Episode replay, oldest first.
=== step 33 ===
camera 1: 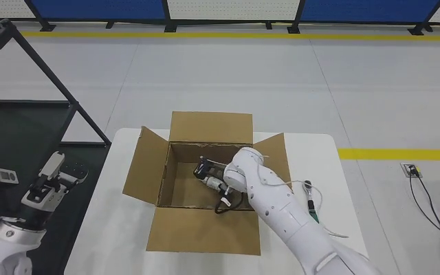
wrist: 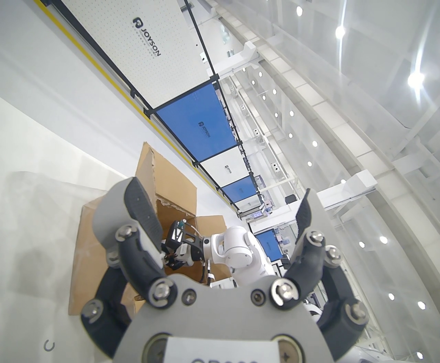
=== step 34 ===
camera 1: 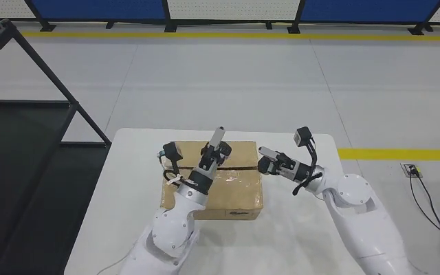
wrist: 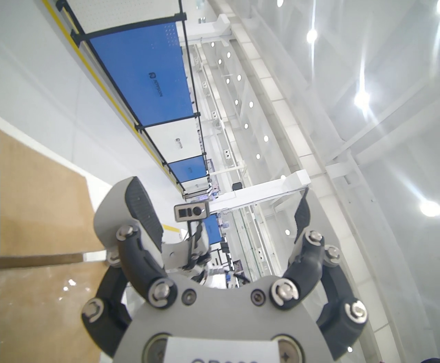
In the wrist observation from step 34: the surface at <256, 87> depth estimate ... 581 cm
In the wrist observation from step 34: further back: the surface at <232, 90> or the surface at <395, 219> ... the surface at <232, 90>
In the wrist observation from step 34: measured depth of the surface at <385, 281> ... 344 cm
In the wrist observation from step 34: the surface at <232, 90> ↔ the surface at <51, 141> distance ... 737 cm
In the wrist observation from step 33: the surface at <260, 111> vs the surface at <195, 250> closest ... the surface at <195, 250>
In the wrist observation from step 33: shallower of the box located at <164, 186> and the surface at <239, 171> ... the box located at <164, 186>
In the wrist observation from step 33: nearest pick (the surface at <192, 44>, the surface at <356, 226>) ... the surface at <192, 44>
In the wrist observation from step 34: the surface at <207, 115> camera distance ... 675 cm
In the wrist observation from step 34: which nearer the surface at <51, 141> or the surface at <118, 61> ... the surface at <51, 141>
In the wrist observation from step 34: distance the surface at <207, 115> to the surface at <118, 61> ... 507 cm
